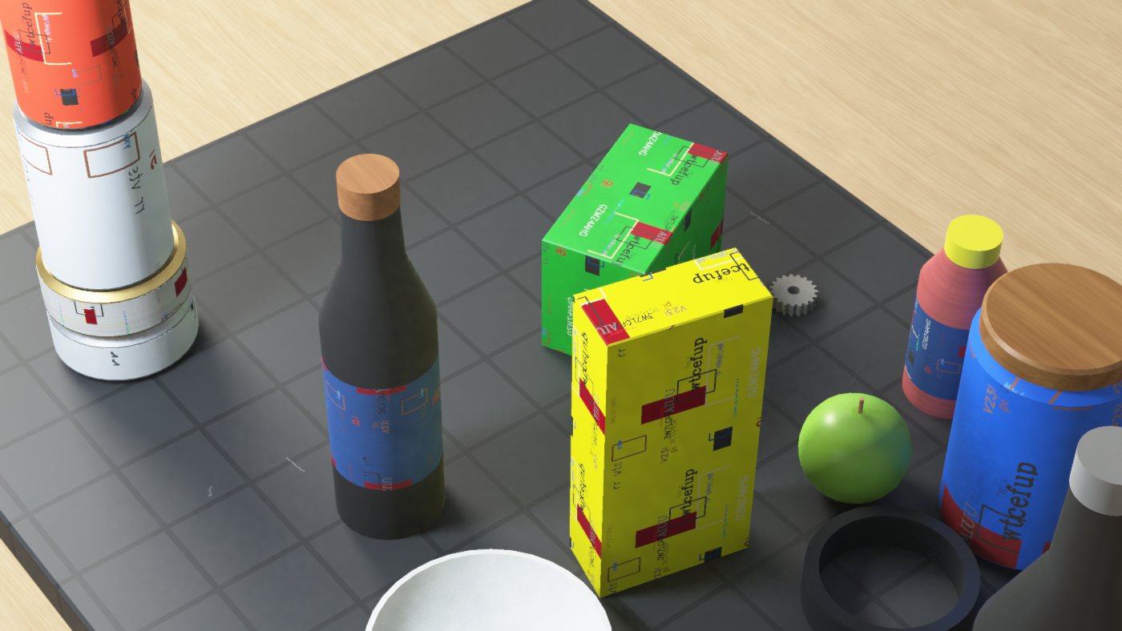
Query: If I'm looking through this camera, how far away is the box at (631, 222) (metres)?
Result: 1.22
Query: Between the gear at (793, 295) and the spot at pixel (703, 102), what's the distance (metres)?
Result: 0.21
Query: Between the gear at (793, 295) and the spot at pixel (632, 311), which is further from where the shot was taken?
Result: gear at (793, 295)
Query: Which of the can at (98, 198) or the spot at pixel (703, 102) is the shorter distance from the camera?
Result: can at (98, 198)
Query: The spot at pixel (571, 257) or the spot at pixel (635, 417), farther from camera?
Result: spot at pixel (571, 257)
